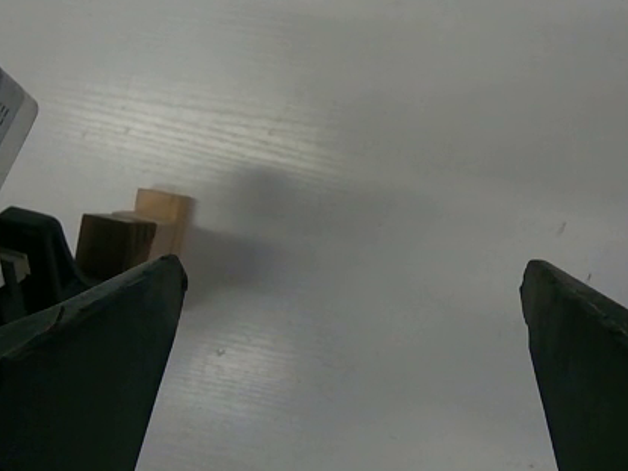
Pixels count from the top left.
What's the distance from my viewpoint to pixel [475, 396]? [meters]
Approximately 0.376 m
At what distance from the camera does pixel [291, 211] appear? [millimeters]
Approximately 390 mm
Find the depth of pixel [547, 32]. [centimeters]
Approximately 35.7 cm
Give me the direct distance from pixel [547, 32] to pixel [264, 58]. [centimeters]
Approximately 18.3 cm
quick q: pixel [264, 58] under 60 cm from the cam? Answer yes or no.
Yes
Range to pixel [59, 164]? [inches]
Approximately 16.4 in
